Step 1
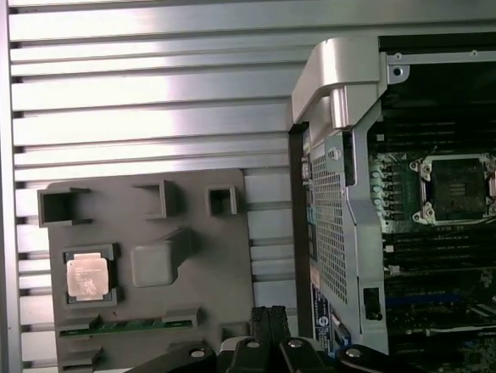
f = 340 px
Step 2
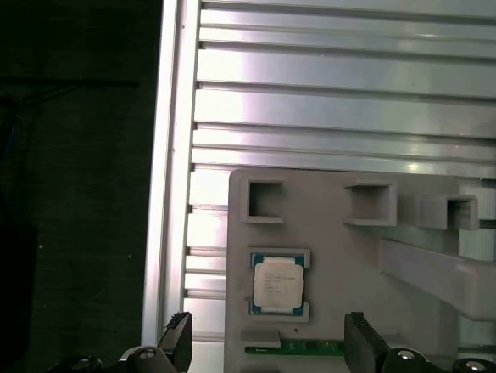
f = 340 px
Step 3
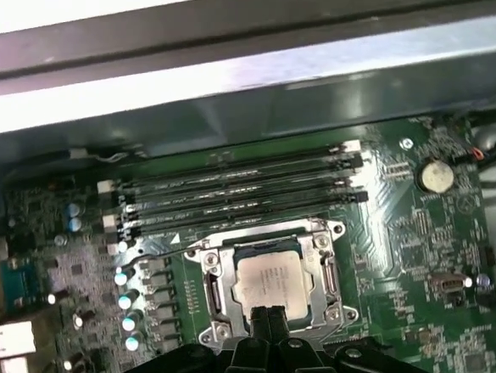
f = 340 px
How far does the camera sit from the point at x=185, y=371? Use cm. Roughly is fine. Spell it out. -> nine centimetres
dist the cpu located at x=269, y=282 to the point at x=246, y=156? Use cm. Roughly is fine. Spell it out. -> eight centimetres
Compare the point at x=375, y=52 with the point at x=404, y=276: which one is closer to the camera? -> the point at x=375, y=52
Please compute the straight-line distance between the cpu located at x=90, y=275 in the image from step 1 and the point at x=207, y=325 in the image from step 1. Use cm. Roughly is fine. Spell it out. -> fourteen centimetres
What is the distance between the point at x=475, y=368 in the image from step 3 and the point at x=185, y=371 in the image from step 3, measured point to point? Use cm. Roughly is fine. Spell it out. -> twenty-two centimetres
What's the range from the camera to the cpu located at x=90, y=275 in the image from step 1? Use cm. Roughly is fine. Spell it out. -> thirty-five centimetres
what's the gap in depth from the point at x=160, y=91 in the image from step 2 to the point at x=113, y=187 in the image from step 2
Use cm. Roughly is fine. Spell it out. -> eighty-three centimetres
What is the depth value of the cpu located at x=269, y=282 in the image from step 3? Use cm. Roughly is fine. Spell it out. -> twenty-one centimetres
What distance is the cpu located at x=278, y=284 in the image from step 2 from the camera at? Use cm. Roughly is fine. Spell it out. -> thirty centimetres
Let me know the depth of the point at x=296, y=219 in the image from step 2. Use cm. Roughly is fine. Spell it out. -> thirty-one centimetres
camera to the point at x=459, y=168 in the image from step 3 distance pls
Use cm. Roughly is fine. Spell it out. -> twenty-two centimetres
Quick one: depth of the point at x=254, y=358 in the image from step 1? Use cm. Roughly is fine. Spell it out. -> ten centimetres
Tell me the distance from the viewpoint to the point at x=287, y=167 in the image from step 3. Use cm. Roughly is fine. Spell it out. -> twenty-one centimetres
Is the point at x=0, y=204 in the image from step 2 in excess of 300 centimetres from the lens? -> no
